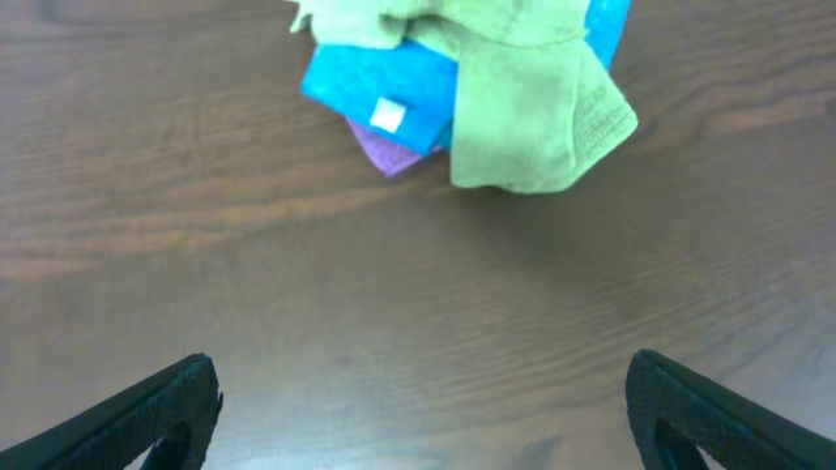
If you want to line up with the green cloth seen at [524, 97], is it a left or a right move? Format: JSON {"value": "right"}
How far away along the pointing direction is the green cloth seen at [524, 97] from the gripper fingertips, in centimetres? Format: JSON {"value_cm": 22}
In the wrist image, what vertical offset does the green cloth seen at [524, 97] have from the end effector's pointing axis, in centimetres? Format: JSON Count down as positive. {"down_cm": -4}
